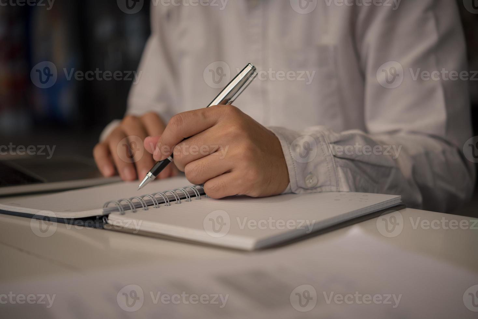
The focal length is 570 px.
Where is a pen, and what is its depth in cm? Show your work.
Pixel: (219, 100)
Opposite edges: (137, 189), (254, 67)
Apparent size = sqrt((254 - 137)^2 + (189 - 67)^2) = 169 px
Actual size ≈ 14.4 cm
Distance from the camera = focal length * actual size / apparent size = 570 * 14.4 / 169 = 48.6 cm
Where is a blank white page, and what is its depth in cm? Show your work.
Pixel: (254, 216)
Opposite edges: (108, 221), (400, 199)
Apparent size = sqrt((400 - 108)^2 + (221 - 199)^2) = 293 px
Actual size ≈ 19.9 cm
Distance from the camera = focal length * actual size / apparent size = 570 * 19.9 / 293 = 38.7 cm
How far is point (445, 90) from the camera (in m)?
0.623
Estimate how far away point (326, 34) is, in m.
0.703
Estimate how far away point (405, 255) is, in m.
0.347
